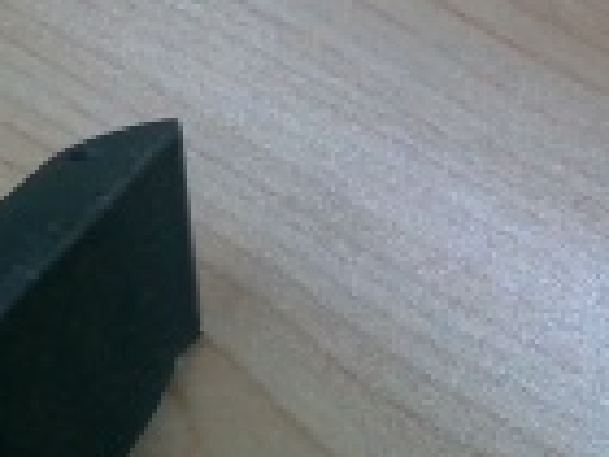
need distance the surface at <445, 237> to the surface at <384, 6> roughly 3.2 cm
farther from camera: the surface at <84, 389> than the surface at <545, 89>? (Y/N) N
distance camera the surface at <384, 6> roughly 11.8 cm
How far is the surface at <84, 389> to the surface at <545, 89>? roughly 6.3 cm
